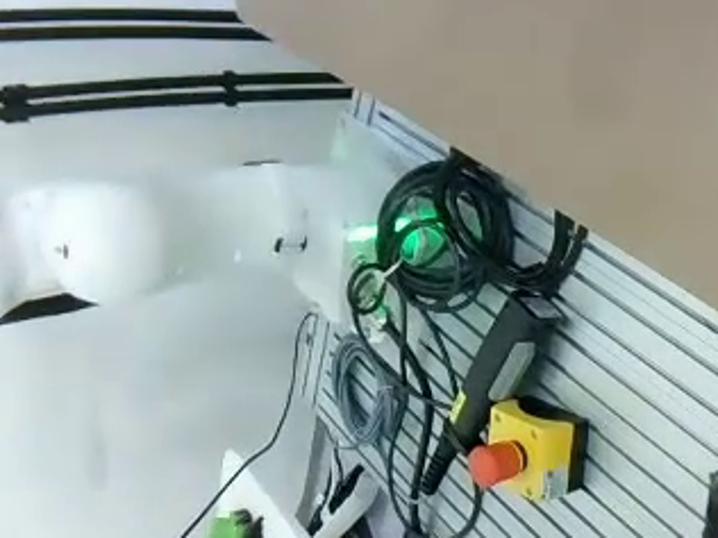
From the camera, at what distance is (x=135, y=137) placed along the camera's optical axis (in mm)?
1503

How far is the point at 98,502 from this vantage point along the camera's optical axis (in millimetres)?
1997

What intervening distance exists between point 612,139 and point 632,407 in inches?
11.00

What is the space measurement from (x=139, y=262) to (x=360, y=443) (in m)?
0.404

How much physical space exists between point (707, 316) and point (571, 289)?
14.8cm

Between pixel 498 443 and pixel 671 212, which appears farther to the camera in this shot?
pixel 498 443

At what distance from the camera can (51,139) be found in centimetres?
140.9

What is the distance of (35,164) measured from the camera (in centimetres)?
141.5

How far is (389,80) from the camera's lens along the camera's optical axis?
0.685 meters

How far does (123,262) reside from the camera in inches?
27.44

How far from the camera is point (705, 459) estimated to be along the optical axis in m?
0.607

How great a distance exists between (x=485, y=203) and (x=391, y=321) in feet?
0.539

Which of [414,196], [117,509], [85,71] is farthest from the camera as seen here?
[117,509]

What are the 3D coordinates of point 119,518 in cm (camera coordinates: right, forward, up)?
(-65.6, 206.1, -65.2)

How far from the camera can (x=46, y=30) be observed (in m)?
1.289

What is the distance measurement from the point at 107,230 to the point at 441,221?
0.312 m

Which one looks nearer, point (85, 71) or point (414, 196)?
point (414, 196)

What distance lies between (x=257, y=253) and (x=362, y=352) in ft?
0.783

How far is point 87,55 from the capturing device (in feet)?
4.472

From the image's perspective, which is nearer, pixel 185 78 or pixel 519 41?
pixel 519 41

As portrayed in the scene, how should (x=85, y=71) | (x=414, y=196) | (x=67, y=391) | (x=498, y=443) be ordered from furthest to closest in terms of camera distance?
(x=67, y=391) > (x=85, y=71) > (x=414, y=196) > (x=498, y=443)

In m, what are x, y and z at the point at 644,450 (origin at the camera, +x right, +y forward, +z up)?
(0.242, 0.661, -0.157)

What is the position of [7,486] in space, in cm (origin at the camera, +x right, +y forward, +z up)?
(-87.1, 183.1, -51.4)
